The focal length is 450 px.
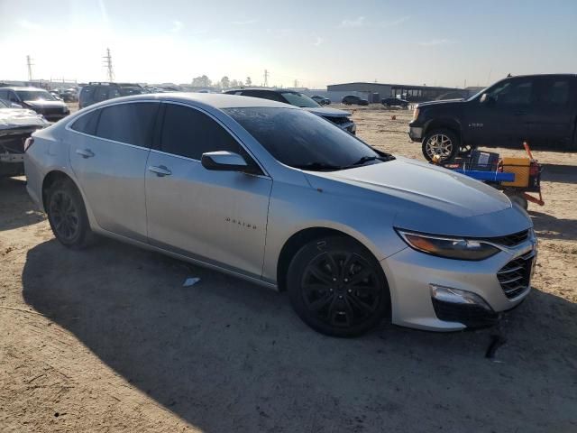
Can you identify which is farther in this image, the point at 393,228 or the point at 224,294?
the point at 224,294

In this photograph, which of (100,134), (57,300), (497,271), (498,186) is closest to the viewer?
(497,271)

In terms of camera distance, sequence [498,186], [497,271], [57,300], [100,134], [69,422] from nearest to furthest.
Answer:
[69,422], [497,271], [57,300], [100,134], [498,186]

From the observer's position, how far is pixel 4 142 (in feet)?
23.0

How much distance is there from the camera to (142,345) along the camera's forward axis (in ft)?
10.3

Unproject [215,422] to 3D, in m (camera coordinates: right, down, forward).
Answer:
(-0.39, 1.11, 2.44)

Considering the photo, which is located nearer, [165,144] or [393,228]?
[393,228]

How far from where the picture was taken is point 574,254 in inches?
194

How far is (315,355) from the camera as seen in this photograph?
120 inches

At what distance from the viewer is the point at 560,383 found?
2.81m

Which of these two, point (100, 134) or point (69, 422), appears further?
point (100, 134)

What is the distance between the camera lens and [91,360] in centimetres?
298

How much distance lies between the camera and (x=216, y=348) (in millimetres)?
3145

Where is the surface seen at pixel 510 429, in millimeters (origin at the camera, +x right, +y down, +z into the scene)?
(1179, 1131, 2410)

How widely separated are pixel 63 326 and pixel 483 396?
293cm

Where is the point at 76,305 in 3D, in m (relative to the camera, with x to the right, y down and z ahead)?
(-1.73, 0.73, 3.71)

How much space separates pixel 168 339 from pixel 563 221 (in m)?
5.55

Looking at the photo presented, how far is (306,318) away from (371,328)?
1.58ft

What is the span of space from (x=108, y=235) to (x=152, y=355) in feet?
5.89

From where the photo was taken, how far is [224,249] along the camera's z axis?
3.60 metres

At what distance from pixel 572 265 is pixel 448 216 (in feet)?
8.49

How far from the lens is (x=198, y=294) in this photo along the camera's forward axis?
3934 mm

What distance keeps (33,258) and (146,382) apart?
8.68 ft
